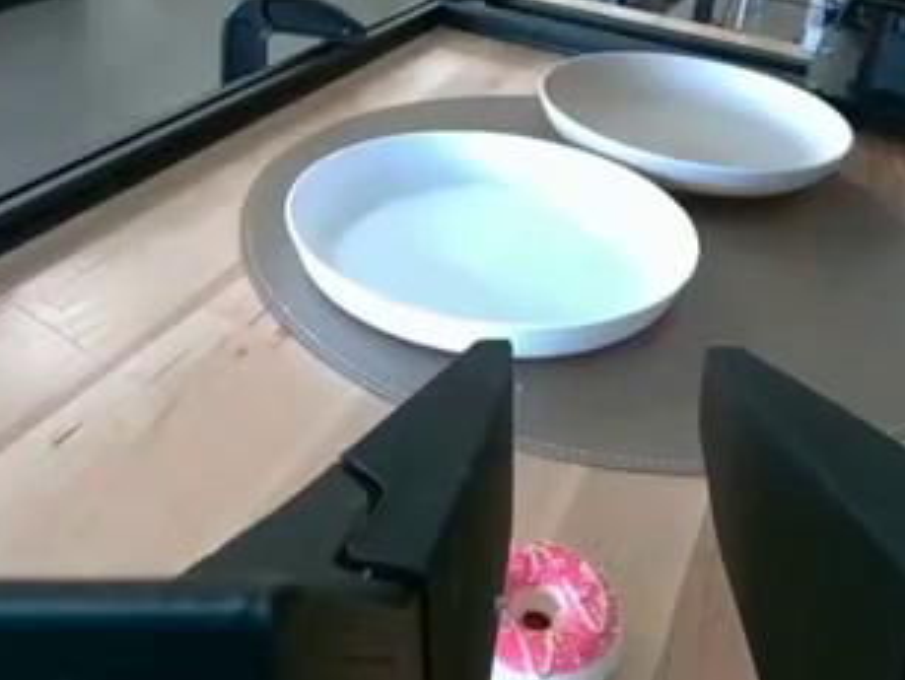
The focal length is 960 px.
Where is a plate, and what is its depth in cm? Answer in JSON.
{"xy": [477, 235], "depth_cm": 49.9}
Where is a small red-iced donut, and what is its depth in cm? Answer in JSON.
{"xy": [563, 631], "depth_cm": 28.2}
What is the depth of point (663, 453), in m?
0.369
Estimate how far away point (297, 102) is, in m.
0.645
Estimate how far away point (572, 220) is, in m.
0.522
